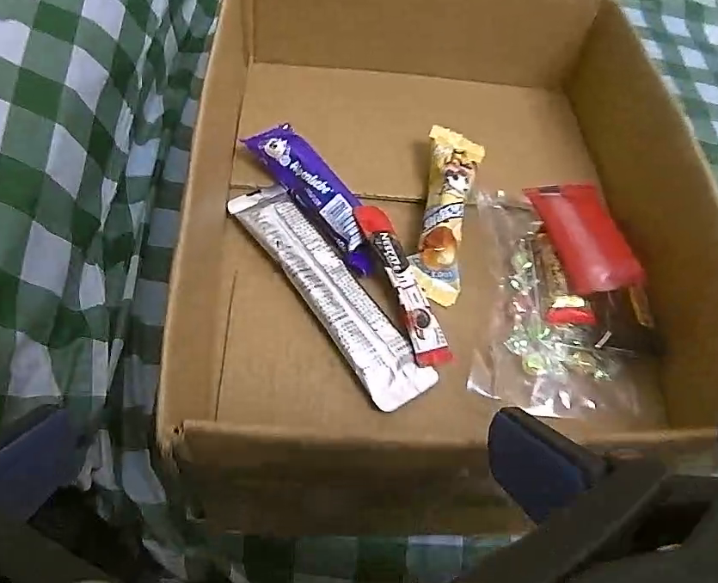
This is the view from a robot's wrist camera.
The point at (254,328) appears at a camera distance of 35.2 centimeters.
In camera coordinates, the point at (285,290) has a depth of 36.9 centimeters.
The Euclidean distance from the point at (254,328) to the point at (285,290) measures 3.1 centimeters.
